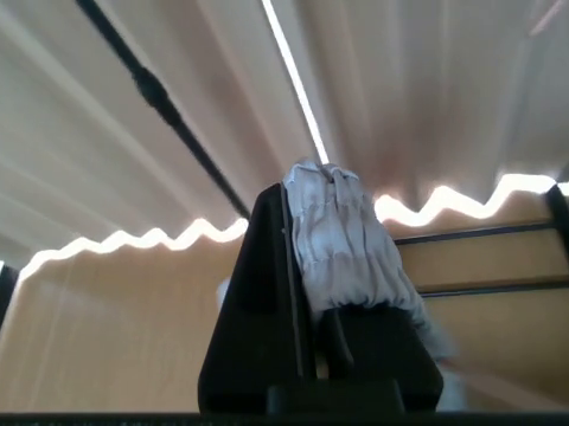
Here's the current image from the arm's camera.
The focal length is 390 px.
[INFO] the spot at column 190, row 297 distance from viewpoint: 1.36 m
[INFO] depth reading for the spot at column 539, row 224: 1.11 m
[INFO] foreground pick, the spot at column 85, row 272 vs the spot at column 372, row 179: the spot at column 372, row 179
[INFO] the spot at column 157, row 282 depth: 1.44 m
